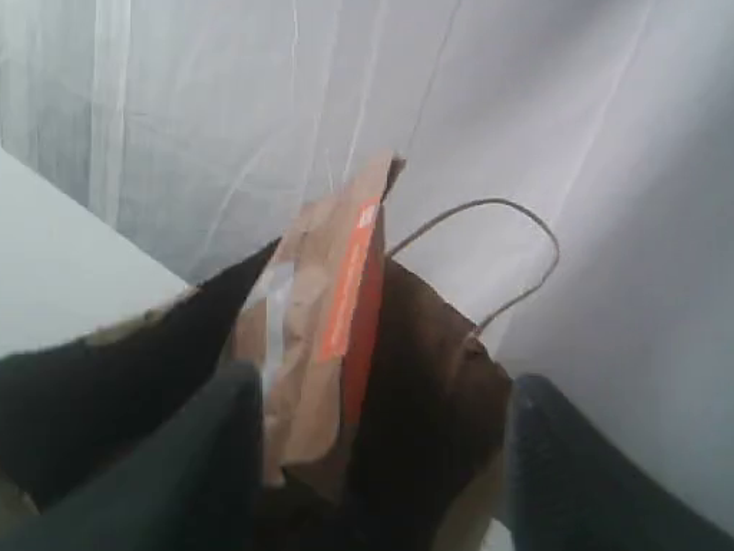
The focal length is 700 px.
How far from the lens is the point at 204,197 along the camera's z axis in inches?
33.22

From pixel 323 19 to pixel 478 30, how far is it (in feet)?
0.536

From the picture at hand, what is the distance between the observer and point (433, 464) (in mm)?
326

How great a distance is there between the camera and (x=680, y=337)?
0.536 m

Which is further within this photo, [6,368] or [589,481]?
[6,368]

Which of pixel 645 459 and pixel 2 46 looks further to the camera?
pixel 2 46

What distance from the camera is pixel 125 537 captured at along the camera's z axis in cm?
7.1

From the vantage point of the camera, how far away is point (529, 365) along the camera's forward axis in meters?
0.625

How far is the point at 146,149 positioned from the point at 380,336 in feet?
2.065

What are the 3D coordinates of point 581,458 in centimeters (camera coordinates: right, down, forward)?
(2.7, 2.3, 9.0)

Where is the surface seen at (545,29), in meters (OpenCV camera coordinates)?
(0.135, -0.185, 0.521)

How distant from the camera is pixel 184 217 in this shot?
88.0 centimetres

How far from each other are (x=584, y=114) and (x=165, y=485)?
500 millimetres

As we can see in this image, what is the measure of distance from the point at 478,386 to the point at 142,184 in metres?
0.701

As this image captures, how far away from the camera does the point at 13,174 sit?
795 millimetres

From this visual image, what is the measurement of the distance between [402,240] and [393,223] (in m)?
0.020

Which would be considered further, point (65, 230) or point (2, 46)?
point (2, 46)

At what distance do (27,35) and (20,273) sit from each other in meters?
0.411

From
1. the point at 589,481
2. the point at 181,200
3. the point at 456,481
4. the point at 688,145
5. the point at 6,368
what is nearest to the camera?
the point at 589,481

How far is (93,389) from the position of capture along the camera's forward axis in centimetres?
29.6

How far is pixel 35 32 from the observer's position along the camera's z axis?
2.971 feet

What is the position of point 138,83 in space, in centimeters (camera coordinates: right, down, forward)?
(-26.9, -22.6, 83.3)

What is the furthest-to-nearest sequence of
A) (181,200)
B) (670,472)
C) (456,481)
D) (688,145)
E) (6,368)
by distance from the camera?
(181,200) → (670,472) → (688,145) → (456,481) → (6,368)
